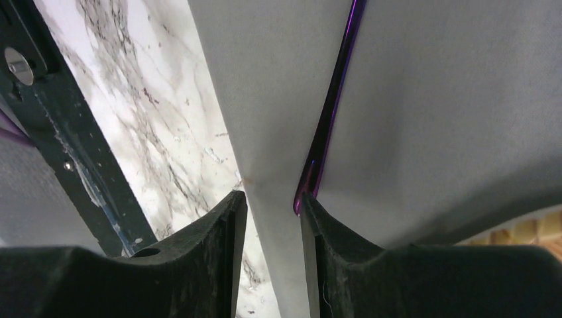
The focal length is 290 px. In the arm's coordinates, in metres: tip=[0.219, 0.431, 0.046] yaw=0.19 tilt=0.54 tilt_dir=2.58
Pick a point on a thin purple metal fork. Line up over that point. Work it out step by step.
Thin purple metal fork: pixel (309, 182)
Spot straight below the gripper: (286, 180)
Offset right in the picture ≈ 0.014 m
Offset up in the picture ≈ 0.002 m
Picture right, in the arm's axes = (cos(yaw), sin(yaw)) = (cos(0.19), sin(0.19)) = (0.982, 0.189)
Picture up, in the arm's axes = (-sin(yaw), cos(yaw)) = (-0.189, 0.982)
Move = offset right * picture right + offset up * picture up = 0.014 * (0.982, 0.189) + 0.002 * (-0.189, 0.982) = (0.013, 0.005) m
Target = tip + move = (0.219, 0.431) + (0.013, 0.005) = (0.232, 0.436) m
Length of the move = sqrt(0.013^2 + 0.005^2) = 0.014 m
Lined up before moving (within 0.02 m)? 0.014 < 0.02, so yes
